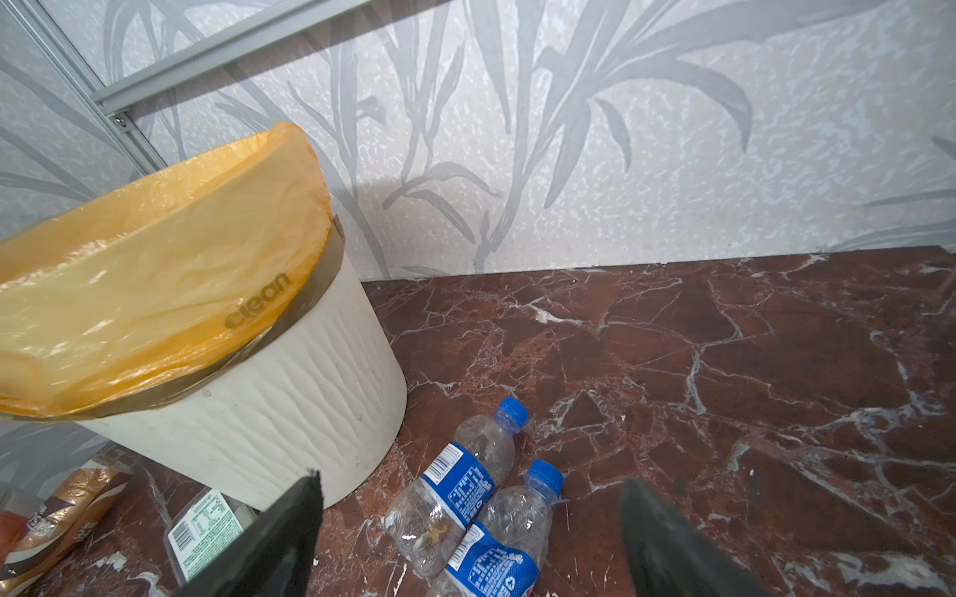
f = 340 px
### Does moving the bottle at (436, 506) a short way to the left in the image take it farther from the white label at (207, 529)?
No.

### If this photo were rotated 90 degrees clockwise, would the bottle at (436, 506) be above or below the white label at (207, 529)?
Below.

